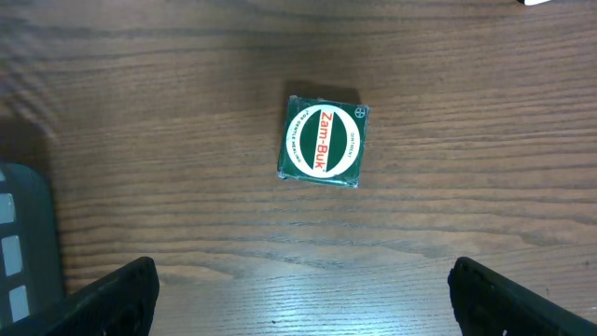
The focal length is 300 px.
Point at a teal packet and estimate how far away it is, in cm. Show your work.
Location: (322, 148)
Opposite edges: (317, 182), (328, 100)
Apparent span = sqrt((328 - 317)^2 + (182 - 100)^2) = 83 px
Real span ≈ 6.2 cm
Depth = focal length * real span / apparent span = 300 * 6.2 / 83 = 22.4 cm
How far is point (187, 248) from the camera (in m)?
0.260
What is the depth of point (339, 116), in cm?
23.0
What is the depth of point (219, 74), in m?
0.262
